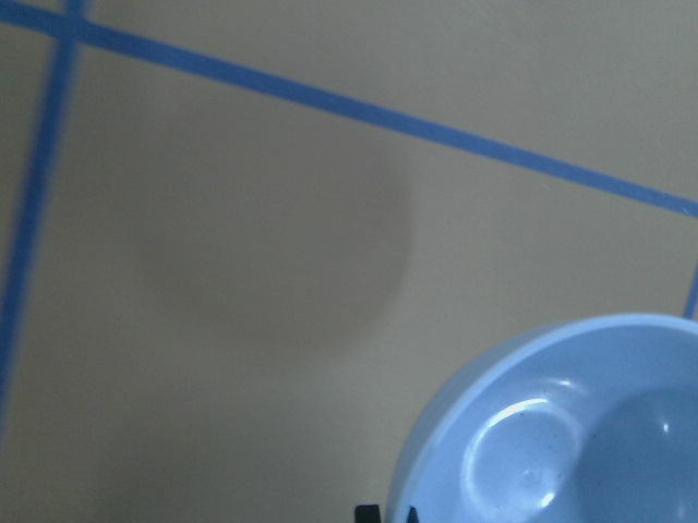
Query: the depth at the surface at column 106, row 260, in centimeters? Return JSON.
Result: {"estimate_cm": 23.6}
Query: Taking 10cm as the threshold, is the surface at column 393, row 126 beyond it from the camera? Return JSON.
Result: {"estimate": true}
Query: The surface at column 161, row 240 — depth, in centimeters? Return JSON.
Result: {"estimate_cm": 24.2}
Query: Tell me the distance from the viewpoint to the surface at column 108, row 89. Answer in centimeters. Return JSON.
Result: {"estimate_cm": 22.6}
